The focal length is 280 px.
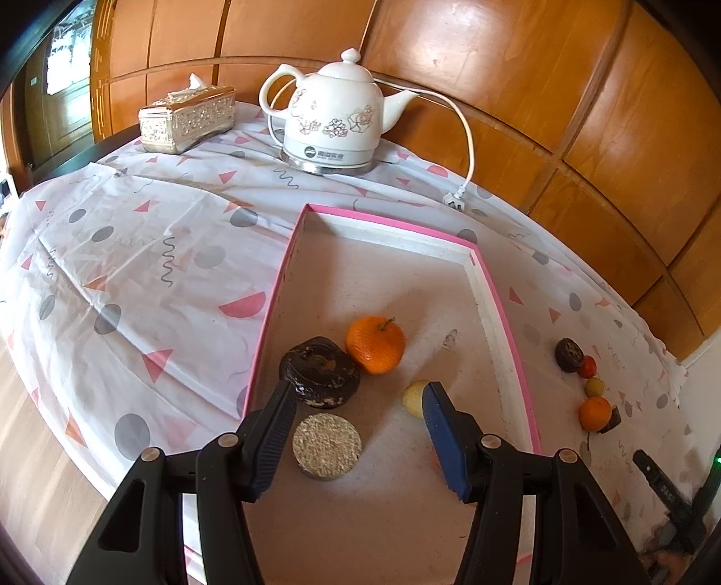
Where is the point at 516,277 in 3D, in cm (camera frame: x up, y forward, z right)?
(4.8, 32.5, 21.1)

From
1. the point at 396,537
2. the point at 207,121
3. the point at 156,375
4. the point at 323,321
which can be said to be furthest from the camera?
the point at 207,121

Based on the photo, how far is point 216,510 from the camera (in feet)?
0.151

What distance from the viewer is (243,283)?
0.700 ft

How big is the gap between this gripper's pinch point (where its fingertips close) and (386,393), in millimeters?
58

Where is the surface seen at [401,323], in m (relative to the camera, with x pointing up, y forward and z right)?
(-0.008, 0.222, 0.035)

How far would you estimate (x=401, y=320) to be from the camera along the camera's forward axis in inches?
8.85

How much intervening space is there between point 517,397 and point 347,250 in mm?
198

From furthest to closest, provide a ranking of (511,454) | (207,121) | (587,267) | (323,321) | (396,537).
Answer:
(587,267) > (207,121) > (323,321) > (396,537) > (511,454)

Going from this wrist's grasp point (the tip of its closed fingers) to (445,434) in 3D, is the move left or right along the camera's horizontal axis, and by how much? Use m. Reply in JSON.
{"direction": "right", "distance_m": 0.030}

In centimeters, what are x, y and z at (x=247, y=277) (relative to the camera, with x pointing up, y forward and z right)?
(3.0, 21.8, -9.3)

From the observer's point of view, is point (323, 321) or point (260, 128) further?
point (260, 128)

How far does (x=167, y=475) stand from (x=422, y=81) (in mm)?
547

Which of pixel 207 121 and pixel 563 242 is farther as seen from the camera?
pixel 563 242

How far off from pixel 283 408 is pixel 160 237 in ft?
0.798

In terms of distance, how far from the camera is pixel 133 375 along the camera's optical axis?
140mm

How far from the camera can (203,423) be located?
0.458 ft

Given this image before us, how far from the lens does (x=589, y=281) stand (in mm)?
392

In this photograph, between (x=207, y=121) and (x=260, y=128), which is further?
(x=260, y=128)

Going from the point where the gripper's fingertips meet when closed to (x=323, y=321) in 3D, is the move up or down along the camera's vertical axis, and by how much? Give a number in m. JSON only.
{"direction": "up", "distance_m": 0.029}

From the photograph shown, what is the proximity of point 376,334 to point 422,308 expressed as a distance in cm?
8.6

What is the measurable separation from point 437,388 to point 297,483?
0.097 meters

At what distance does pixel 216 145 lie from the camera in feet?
1.218

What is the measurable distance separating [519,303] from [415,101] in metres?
0.377

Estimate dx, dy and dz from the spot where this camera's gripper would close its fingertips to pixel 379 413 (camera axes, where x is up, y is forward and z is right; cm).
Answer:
(-3.0, 4.1, 1.4)

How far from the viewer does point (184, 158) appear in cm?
32.4

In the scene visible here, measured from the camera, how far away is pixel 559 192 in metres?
0.368
